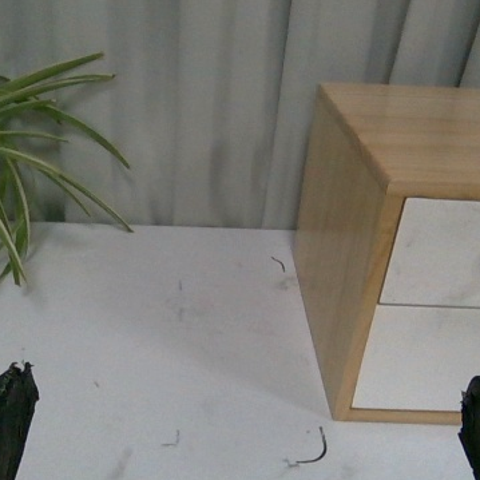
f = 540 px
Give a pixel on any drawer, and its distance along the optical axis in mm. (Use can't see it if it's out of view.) (447, 253), 343 millimeters
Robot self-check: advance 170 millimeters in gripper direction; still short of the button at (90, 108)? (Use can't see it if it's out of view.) can't see it
